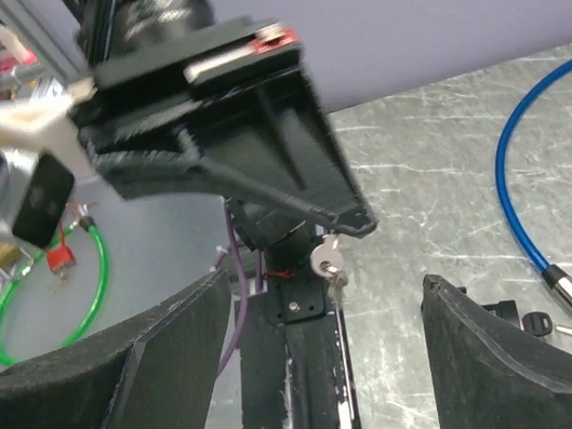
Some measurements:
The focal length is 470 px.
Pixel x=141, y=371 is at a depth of three inches.
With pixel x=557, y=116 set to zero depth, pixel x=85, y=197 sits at nine inches.
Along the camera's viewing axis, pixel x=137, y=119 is eight inches out.
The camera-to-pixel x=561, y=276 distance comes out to eighteen inches.
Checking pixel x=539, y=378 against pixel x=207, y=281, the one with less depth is pixel x=539, y=378.
